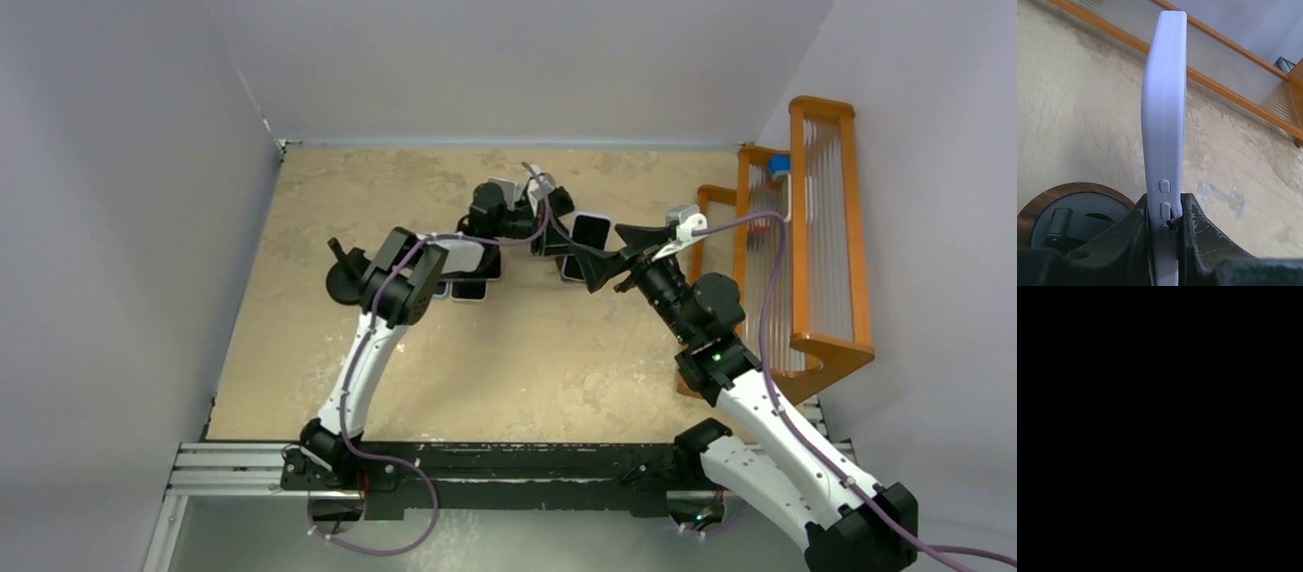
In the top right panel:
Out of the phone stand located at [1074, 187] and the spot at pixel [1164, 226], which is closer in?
The spot at pixel [1164, 226] is the nearer one.
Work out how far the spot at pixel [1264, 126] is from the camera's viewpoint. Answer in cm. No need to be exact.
Close to 40 centimeters.
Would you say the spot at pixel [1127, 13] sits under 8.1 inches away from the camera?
no
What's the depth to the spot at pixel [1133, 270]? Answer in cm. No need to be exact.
7 centimeters, roughly.
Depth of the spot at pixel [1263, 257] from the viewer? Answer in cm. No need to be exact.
Estimated at 3 centimeters.
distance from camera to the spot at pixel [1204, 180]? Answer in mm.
277 millimeters, roughly.
